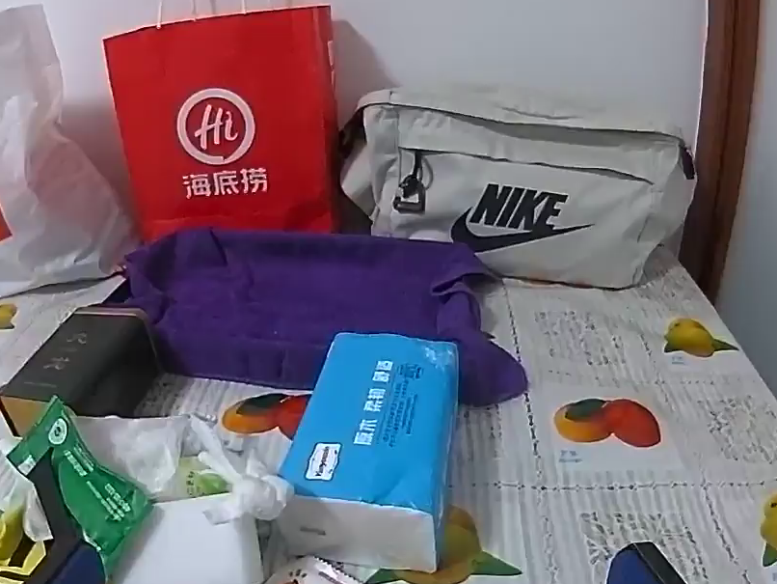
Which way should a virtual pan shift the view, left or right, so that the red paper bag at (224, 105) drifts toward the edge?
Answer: right
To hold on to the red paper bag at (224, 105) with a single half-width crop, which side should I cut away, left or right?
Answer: right
